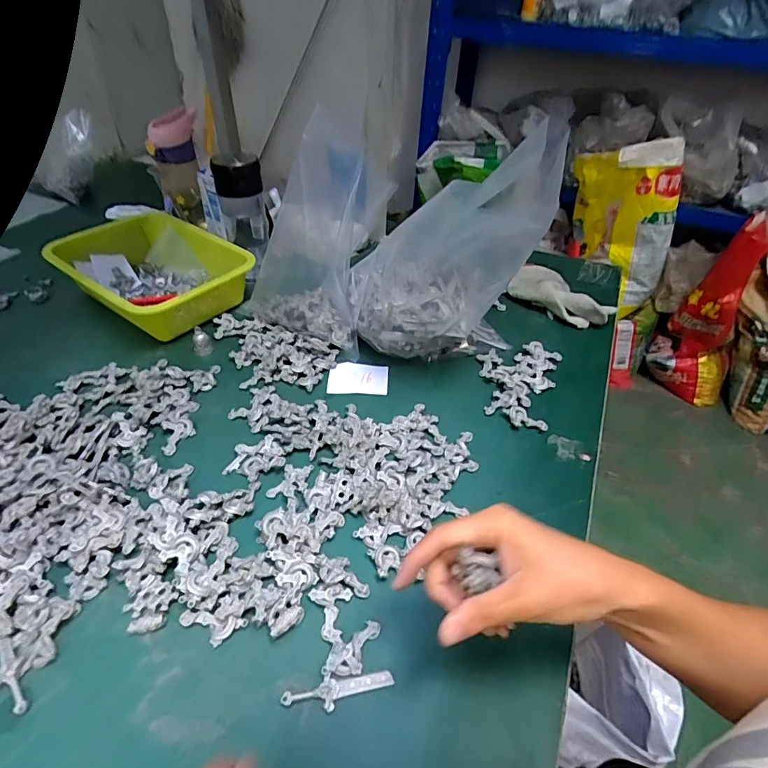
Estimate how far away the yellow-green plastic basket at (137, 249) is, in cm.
67.2
